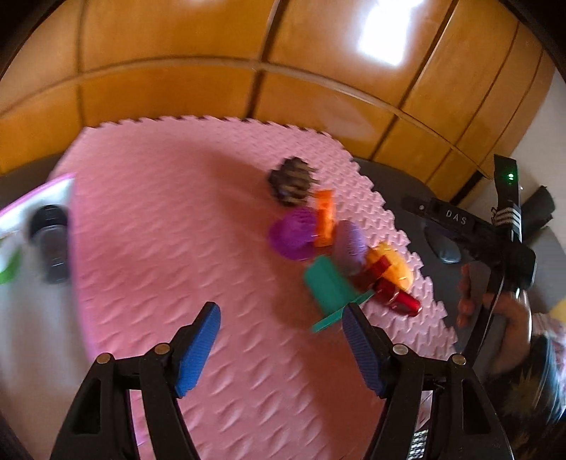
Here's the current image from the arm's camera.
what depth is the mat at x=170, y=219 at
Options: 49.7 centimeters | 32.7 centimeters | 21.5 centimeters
21.5 centimeters

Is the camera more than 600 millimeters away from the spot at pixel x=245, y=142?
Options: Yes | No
No

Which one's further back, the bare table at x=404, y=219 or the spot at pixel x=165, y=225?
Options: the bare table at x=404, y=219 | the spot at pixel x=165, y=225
the bare table at x=404, y=219

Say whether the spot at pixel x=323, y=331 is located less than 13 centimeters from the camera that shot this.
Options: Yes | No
No

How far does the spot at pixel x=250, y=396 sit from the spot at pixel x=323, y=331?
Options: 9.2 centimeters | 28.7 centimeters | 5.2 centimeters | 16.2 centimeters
9.2 centimeters

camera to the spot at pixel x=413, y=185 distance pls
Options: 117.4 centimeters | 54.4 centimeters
54.4 centimeters

